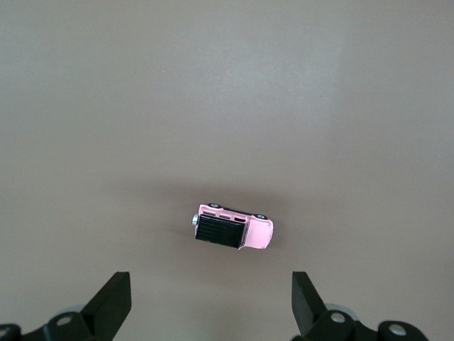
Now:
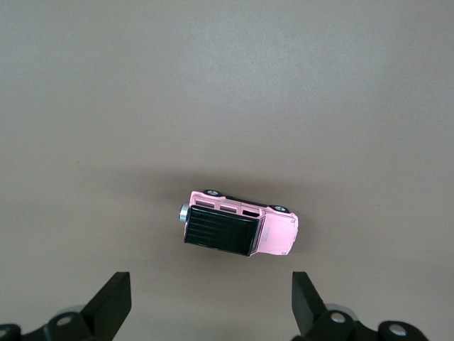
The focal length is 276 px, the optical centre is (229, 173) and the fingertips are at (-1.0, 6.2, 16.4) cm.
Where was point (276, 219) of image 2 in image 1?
[257, 224]
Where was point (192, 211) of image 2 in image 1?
[201, 218]
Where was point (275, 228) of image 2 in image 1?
[256, 230]
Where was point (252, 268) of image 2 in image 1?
[242, 257]
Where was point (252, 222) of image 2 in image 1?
[241, 225]
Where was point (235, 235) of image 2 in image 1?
[229, 234]
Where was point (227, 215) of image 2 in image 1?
[224, 221]
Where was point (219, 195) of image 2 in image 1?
[218, 207]
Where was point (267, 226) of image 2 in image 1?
[251, 229]
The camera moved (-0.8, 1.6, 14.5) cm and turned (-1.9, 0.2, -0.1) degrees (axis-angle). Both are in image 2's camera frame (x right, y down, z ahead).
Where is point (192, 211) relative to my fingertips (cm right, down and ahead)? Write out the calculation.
Same point in image 1: (201, 218)
Lens distortion: small
Corrected for the turn = (201, 218) rotated by (1.9, -0.2, 0.1) degrees = (200, 209)
Shift in x = 200 - 192 = 8 px, too small to triangulate
Estimated depth ~ 27.3 cm
Right of the camera = (x - centre x) * depth / focal length = (192 - 229) * 27.3 / 276 = -3.7 cm
Down from the camera = (y - centre y) * depth / focal length = (211 - 173) * 27.3 / 276 = 3.8 cm
From the fingertips = (right, down, depth) - fingertips = (-3.7, 3.8, 27.3) - (-1.0, 6.2, 16.4) = (-2.7, -2.4, 10.9) cm
Is that point where the fingertips would close? no
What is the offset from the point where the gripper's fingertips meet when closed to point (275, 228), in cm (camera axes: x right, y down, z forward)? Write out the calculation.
Same point in image 1: (256, 230)
Lens distortion: small
Corrected for the turn = (256, 230) rotated by (1.9, -0.2, 0.1) degrees = (255, 221)
Shift in x = 255 - 275 = -20 px
Pixels from centre = 255 - 229 = 26 px
Depth = (focal length * move right - pixels from centre * move ahead) / shift = (276 * (-0.8) - 26 * 14.5) / (-20) = (-220.8 - 377) / (-20) = -597.8 / (-20) = 29.9 cm
Right of the camera = (x - centre x) * depth / focal length = (275 - 229) * 29.9 / 276 = 5.0 cm
Down from the camera = (y - centre y) * depth / focal length = (228 - 173) * 29.9 / 276 = 6.0 cm
From the fingertips = (right, down, depth) - fingertips = (5.0, 6.0, 29.9) - (-1.0, 6.2, 16.4) = (6.0, -0.2, 13.5) cm
Is that point where the fingertips would close? no
